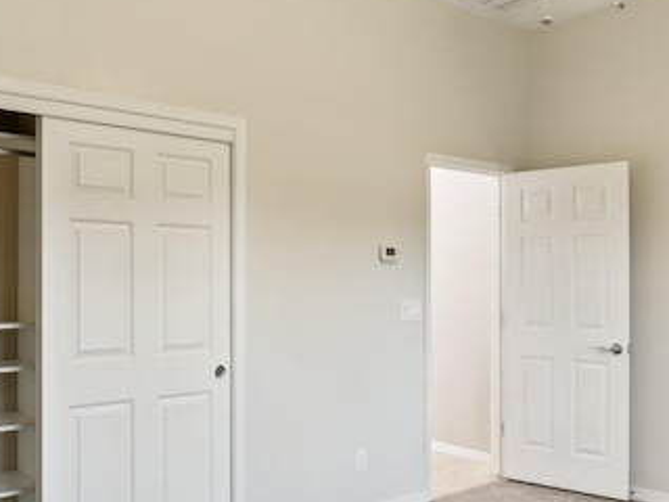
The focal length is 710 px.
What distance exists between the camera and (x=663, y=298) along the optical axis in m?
4.49

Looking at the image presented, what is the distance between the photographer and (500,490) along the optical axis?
15.2 ft

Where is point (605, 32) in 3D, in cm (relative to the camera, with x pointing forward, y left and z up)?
(480, -171, 139)

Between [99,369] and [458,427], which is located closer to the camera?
[99,369]

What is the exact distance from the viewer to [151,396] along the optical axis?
124 inches

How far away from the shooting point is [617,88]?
4734 millimetres

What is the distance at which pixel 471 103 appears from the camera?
188 inches

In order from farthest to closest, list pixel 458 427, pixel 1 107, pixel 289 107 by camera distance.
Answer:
pixel 458 427 > pixel 289 107 > pixel 1 107

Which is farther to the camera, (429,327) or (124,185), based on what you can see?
(429,327)

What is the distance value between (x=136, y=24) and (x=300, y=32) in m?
0.96

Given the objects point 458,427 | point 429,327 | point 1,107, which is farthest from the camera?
point 458,427

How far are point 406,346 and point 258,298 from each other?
1157 mm

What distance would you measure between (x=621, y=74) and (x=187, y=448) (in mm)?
3526

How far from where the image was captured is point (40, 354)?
9.19 feet

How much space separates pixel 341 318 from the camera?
3.94 metres

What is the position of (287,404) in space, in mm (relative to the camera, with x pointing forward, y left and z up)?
(3664, 252, -803)

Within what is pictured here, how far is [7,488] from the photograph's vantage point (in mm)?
3010

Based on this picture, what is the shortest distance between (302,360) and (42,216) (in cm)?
155

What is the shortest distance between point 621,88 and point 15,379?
3977 mm

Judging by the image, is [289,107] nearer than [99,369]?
No

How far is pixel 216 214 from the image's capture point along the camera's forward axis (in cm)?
339

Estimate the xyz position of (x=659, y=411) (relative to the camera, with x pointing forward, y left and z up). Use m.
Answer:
(4.47, -1.95, -0.98)

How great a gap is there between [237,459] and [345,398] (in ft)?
2.56
